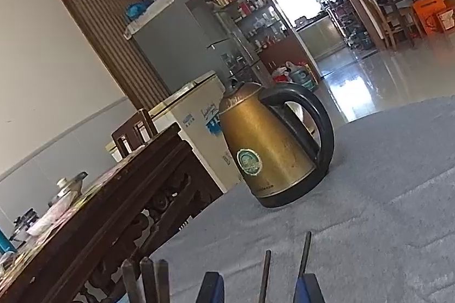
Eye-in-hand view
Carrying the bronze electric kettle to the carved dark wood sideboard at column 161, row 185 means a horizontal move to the left in the frame.
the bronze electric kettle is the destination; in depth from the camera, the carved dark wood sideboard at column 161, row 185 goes closer
